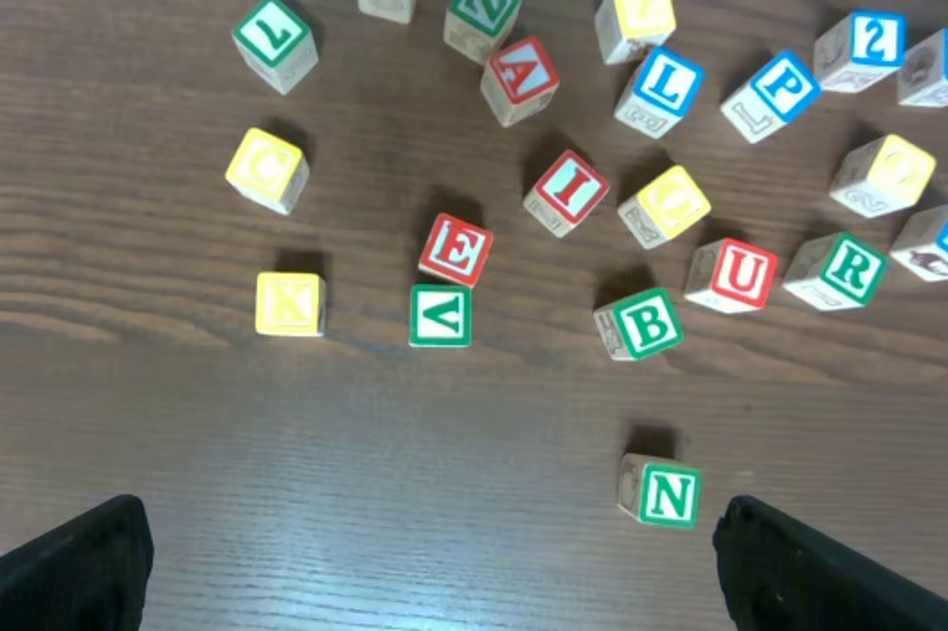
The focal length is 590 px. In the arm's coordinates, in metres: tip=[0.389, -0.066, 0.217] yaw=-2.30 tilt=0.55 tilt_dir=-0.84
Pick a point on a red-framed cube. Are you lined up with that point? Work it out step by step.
Red-framed cube: pixel (457, 245)
Where the gripper would land: (399, 422)
Error right in the image: about 0.026 m
Error up in the image: about 0.091 m
Image right, in the arm's axes = (cos(yaw), sin(yaw)) = (cos(-2.30), sin(-2.30)) = (-0.666, -0.746)
Image up, in the arm's axes = (-sin(yaw), cos(yaw)) = (0.746, -0.666)
Move = error right * image right + error up * image up = 0.026 * (-0.666, -0.746) + 0.091 * (0.746, -0.666) = (0.051, -0.080) m
Target = tip + move = (0.389, -0.066) + (0.051, -0.080) = (0.440, -0.146) m
Length of the move = sqrt(0.051^2 + (-0.080)^2) = 0.095 m
Lined up (within 0.02 m)? 0.095 >= 0.02, so no
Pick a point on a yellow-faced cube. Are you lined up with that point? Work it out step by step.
Yellow-faced cube: pixel (670, 205)
Where the gripper would land: (399, 422)
Error right in the image: about 0.136 m
Error up in the image: about 0.113 m
Image right, in the arm's axes = (cos(yaw), sin(yaw)) = (cos(-2.30), sin(-2.30)) = (-0.666, -0.746)
Image up, in the arm's axes = (-sin(yaw), cos(yaw)) = (0.746, -0.666)
Move = error right * image right + error up * image up = 0.136 * (-0.666, -0.746) + 0.113 * (0.746, -0.666) = (-0.006, -0.177) m
Target = tip + move = (0.389, -0.066) + (-0.006, -0.177) = (0.383, -0.243) m
Length of the move = sqrt((-0.006)^2 + (-0.177)^2) = 0.177 m
Lined up (within 0.02 m)? 0.177 >= 0.02, so no
